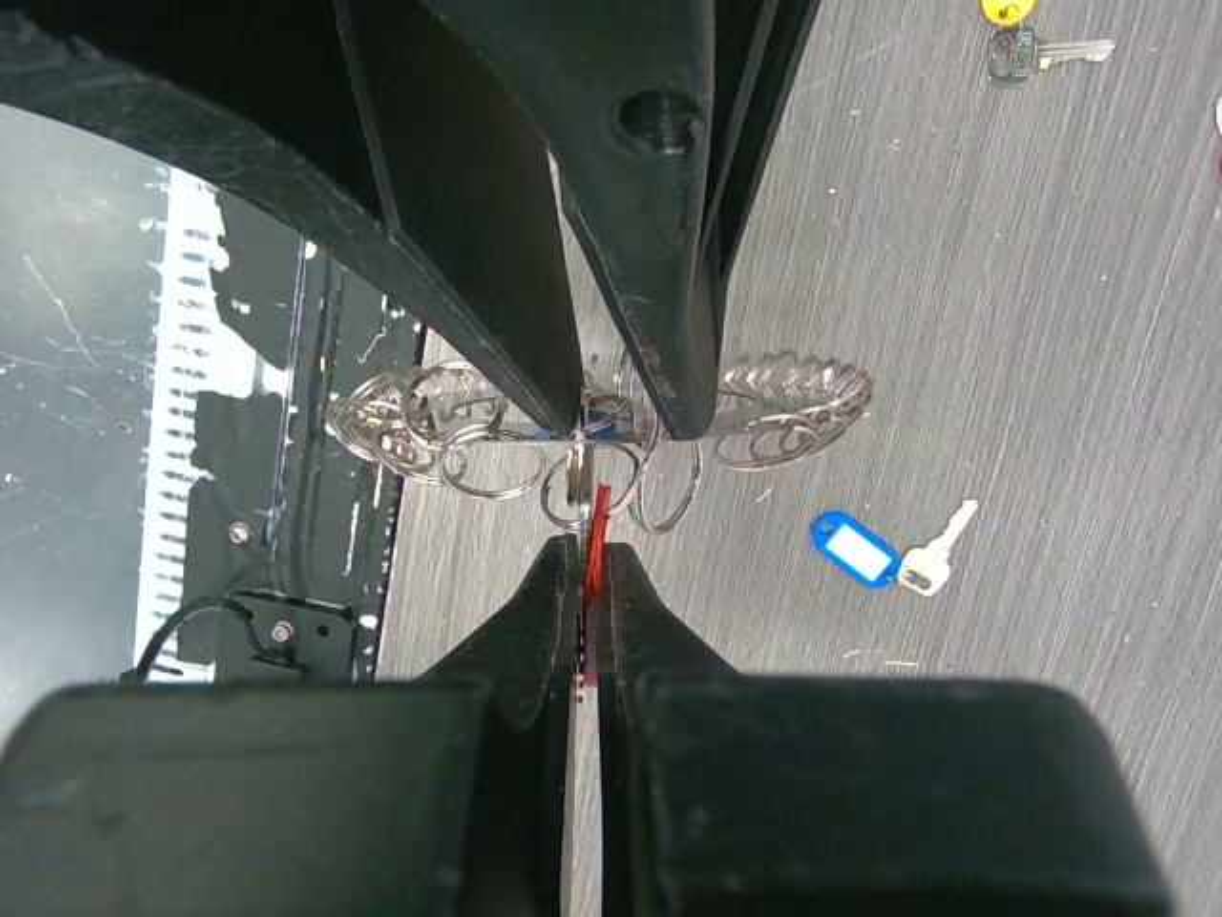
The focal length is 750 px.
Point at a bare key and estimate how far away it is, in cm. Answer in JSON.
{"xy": [1020, 52], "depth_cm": 32.5}
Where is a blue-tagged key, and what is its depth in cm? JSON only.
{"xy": [850, 545], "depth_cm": 36.8}
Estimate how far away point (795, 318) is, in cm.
35.2
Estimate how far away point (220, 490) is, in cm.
37.9
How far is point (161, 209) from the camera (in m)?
0.354
